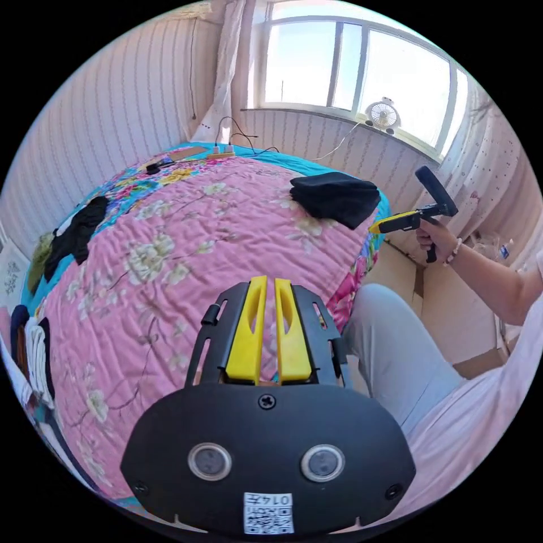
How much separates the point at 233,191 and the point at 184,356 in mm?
698

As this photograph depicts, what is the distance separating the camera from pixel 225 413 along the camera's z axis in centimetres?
4.2

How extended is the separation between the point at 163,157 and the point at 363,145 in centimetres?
202.6

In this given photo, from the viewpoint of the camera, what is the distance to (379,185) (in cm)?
127.2

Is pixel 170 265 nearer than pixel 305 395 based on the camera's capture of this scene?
No

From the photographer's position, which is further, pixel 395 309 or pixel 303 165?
pixel 303 165

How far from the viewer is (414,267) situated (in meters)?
1.482

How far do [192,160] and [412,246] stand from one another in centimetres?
242.5

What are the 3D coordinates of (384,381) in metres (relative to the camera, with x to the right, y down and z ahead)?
(0.274, 0.255, 0.287)

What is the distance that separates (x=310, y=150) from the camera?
4.748ft

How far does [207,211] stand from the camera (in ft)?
1.944

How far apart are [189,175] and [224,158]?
0.368 meters

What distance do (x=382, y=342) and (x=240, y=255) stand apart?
46.3 centimetres

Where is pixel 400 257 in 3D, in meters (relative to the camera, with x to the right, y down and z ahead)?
(1.513, -0.239, 1.541)

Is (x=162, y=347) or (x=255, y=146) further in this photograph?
(x=255, y=146)

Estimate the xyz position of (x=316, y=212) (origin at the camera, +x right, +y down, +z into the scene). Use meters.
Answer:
(0.173, -0.259, 0.591)

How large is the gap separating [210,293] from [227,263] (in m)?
0.102

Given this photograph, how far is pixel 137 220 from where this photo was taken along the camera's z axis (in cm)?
55.2

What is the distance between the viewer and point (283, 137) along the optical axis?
1485mm

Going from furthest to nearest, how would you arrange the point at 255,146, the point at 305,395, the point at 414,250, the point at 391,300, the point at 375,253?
the point at 255,146 > the point at 414,250 > the point at 375,253 > the point at 391,300 > the point at 305,395

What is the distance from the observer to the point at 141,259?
457 mm

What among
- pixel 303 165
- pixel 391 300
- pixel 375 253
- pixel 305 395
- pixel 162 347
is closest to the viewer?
pixel 305 395

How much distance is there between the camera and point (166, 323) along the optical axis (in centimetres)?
34.6
